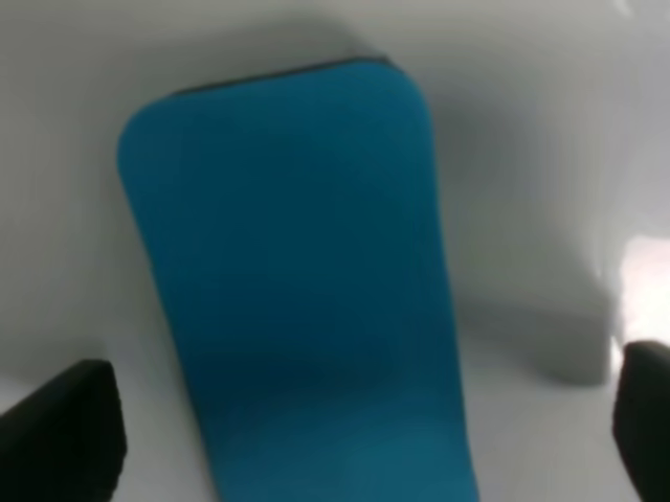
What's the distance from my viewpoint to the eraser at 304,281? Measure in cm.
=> 11.1 cm.
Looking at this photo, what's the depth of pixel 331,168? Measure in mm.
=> 106 mm.
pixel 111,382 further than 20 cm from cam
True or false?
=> False.
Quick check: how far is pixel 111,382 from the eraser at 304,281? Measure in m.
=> 0.039 m.
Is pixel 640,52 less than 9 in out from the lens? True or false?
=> True.
